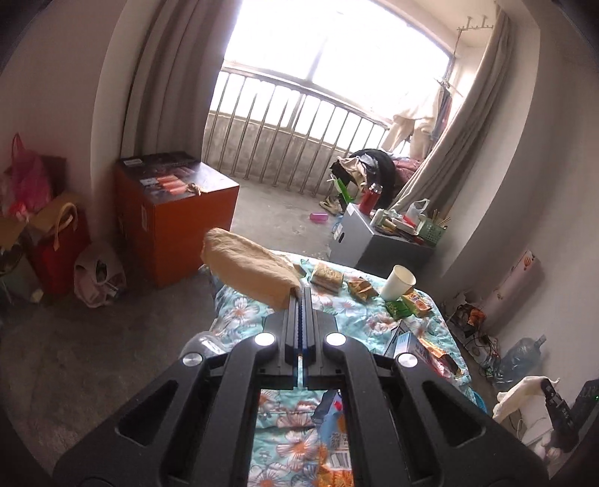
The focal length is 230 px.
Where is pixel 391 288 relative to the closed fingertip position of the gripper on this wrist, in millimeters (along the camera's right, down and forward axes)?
(228, 93, 414)

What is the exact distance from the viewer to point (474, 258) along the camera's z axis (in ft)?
4.283

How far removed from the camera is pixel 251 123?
194.5cm

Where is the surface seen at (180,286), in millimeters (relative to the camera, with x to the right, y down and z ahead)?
(-556, 219, 940)

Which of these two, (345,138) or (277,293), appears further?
(345,138)

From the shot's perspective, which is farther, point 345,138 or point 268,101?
point 345,138

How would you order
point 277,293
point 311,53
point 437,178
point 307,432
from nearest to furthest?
point 277,293 < point 307,432 < point 437,178 < point 311,53

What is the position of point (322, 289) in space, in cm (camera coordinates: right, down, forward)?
(4.9, 11.7, 51.7)

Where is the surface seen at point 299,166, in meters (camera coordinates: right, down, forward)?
(-0.016, -0.728, 2.277)

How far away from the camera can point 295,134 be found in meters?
2.080

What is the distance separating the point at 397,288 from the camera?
1.747ft

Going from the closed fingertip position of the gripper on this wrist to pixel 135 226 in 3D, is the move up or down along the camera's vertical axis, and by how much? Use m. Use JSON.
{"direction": "up", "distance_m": 0.084}

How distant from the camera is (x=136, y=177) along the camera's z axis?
764mm

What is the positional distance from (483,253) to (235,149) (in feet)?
7.640

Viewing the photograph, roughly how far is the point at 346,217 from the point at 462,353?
126.2 centimetres

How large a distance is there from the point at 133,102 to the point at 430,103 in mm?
2141

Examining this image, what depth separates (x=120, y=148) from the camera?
82.2 cm

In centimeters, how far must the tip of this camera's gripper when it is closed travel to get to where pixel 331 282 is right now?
40.2

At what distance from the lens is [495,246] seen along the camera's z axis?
1289mm

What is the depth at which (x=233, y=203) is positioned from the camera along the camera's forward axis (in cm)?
103.3

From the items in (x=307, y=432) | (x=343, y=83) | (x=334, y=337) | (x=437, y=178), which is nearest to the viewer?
(x=334, y=337)

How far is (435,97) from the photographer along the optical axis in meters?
1.474

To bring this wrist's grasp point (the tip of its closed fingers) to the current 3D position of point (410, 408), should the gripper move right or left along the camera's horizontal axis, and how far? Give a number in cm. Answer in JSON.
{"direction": "right", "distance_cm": 3.1}

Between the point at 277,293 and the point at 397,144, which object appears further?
the point at 397,144

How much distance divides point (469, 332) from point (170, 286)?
180.1 cm

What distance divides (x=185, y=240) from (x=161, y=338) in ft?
1.352

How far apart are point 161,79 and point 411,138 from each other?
217.7 cm
